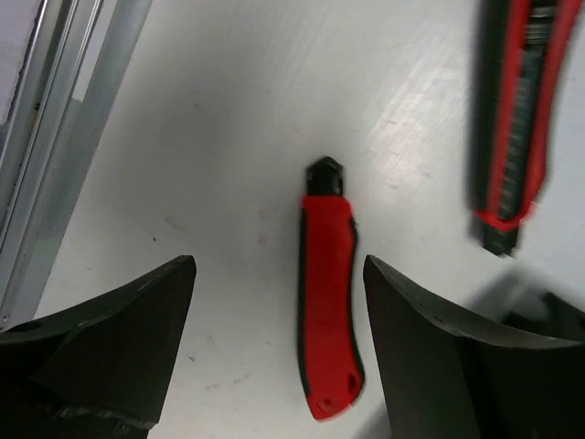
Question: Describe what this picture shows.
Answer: Two dark gripper fingers reach over a pale surface with a red and black utility knife between them, and a similar item lies at the upper right.

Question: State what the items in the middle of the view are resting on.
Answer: They are resting on a pale grey, slightly marked surface.

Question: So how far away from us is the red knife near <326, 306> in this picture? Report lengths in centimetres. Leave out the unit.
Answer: 20.1

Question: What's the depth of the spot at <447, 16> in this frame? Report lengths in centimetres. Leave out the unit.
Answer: 17.0

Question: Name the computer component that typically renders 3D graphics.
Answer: The graphics card (GPU)

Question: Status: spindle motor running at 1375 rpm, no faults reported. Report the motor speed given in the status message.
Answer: The motor is running at 1375 rpm.

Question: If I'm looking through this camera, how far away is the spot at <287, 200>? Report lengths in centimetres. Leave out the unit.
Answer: 20.3

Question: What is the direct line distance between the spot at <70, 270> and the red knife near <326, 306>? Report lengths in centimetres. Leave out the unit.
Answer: 16.3

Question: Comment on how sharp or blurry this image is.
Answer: The image is rather soft, and the right side is noticeably blurry.

